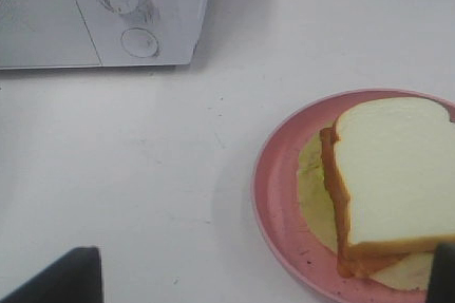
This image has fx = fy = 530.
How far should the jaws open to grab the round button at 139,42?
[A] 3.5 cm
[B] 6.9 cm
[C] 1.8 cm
A
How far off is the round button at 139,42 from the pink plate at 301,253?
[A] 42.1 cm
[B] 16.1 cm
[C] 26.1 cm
C
